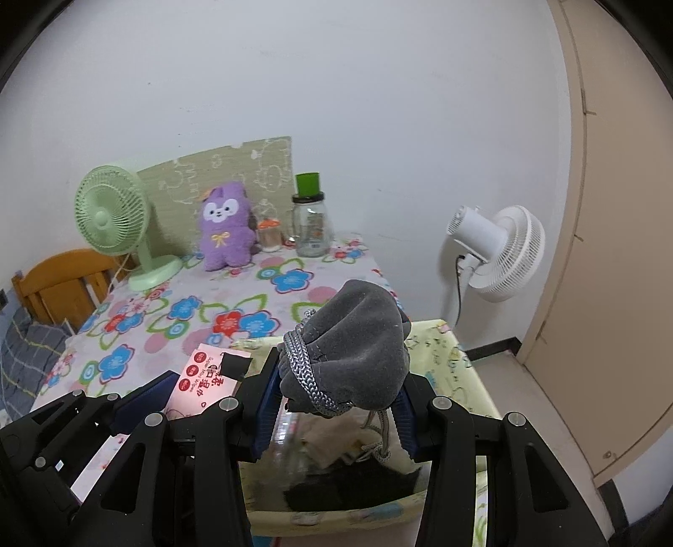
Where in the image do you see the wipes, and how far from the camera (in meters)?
(206, 378), 0.132 meters

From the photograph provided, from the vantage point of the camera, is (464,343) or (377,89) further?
(464,343)

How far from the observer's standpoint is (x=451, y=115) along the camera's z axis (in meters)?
0.576

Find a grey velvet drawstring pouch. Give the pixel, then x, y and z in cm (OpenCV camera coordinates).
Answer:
(357,358), at (0.8, 2.4, 8.8)

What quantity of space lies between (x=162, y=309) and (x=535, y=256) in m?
0.856

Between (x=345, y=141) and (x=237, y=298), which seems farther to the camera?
(x=345, y=141)

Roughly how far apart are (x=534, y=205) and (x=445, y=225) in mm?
436

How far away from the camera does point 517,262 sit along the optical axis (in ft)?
1.678

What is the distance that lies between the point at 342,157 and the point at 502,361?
1268 mm

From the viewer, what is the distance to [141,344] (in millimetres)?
357

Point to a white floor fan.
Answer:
(496,251)

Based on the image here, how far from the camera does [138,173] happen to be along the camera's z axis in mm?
538

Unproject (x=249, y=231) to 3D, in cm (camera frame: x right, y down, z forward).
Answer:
(-20.4, -13.7, 59.1)

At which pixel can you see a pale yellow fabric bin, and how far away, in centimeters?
[454, 370], 19.2 centimeters

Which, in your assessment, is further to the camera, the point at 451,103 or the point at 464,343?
the point at 464,343

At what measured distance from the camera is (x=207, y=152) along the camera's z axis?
0.562 m

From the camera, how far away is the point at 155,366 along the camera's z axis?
316 millimetres

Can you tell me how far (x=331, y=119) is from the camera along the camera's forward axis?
567mm

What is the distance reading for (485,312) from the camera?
985 millimetres

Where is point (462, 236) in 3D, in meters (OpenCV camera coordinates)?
(0.334, -0.135, 0.608)

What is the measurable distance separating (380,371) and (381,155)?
2.239 ft
